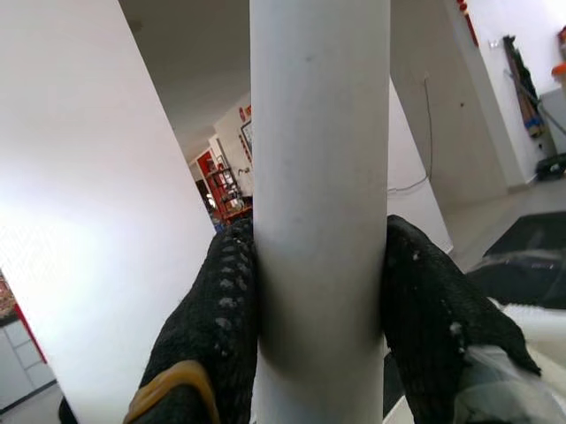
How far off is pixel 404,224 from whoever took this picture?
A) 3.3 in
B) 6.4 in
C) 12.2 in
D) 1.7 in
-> A)
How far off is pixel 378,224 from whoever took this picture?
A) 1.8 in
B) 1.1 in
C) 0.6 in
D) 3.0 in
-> D)
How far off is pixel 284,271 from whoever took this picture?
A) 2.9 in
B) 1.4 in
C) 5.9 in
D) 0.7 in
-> A)
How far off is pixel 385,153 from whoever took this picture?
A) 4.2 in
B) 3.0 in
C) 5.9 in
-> B)
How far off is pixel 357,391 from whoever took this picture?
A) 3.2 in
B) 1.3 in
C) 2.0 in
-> A)
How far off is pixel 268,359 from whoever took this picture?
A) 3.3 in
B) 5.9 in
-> A)
